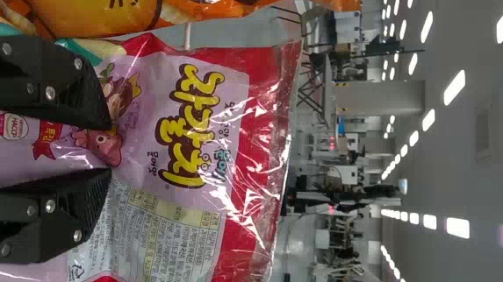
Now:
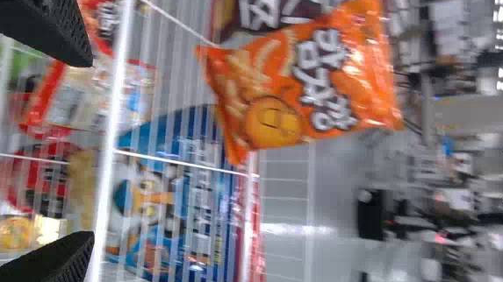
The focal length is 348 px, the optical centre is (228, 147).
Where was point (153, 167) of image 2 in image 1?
out of view
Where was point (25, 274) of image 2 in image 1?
on the gripper
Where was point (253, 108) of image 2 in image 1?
out of view
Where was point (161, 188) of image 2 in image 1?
out of view
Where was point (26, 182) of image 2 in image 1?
out of view
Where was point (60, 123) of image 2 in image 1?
out of view
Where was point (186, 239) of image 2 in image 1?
out of view
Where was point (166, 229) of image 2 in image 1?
out of view
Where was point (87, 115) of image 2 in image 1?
out of view
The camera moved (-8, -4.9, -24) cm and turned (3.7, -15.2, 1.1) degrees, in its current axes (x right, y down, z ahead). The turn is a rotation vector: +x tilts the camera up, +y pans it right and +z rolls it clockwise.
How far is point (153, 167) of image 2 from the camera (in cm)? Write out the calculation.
Same point in image 1: out of view, so can't triangulate
Estimated depth ~ 50.9 cm
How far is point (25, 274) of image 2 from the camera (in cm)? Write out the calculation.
Same point in image 1: it moves with the camera, so can't triangulate
Estimated depth ~ 11.8 cm
